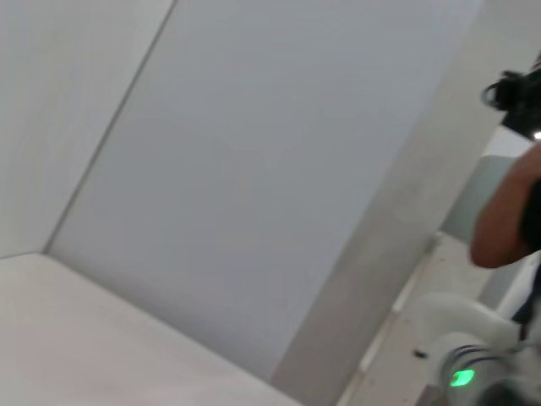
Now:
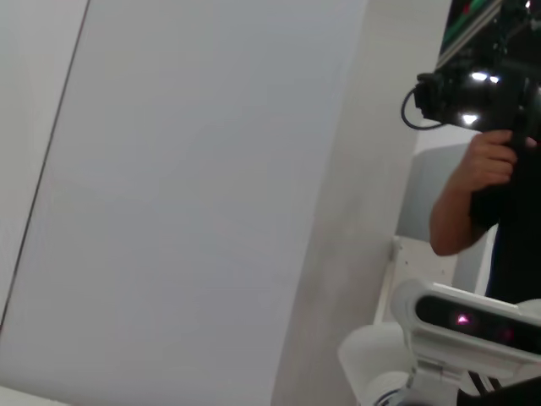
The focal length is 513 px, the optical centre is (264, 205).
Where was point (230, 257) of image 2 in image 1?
[288, 204]
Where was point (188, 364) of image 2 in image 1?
[225, 290]
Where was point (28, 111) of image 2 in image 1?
[142, 15]
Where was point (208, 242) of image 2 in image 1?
[272, 184]
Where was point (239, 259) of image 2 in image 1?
[296, 208]
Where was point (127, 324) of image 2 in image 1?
[179, 238]
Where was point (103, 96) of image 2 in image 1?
[211, 19]
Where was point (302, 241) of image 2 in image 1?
[360, 208]
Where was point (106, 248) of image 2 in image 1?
[178, 164]
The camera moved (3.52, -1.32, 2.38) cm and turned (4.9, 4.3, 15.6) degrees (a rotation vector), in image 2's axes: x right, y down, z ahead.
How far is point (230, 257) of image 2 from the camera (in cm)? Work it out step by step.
Match in image 1: (288, 204)
Lens distortion: small
Corrected for the turn = (288, 204) rotated by (-4.9, -4.3, -15.6) degrees = (255, 246)
Shift in x = 255 - 230 = 25 px
Pixels from centre = 255 - 264 = -9 px
Depth = (focal length * move right - pixels from centre * move ahead) / shift = (513 * 3.52 - (-9) * 2.38) / 25 = (1805.76 - (-21.42)) / 25 = 1827.18 / 25 = 73.1 cm
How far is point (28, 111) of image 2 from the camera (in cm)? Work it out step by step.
Match in image 1: (142, 15)
Lens distortion: small
Corrected for the turn = (142, 15) rotated by (-4.9, -4.3, -15.6) degrees = (63, 104)
Shift in x = 63 - 28 = 35 px
Pixels from centre = 63 - 264 = -201 px
Depth = (focal length * move right - pixels from centre * move ahead) / shift = (513 * 3.52 - (-201) * 2.38) / 35 = (1805.76 - (-478.38)) / 35 = 2284.14 / 35 = 65.3 cm
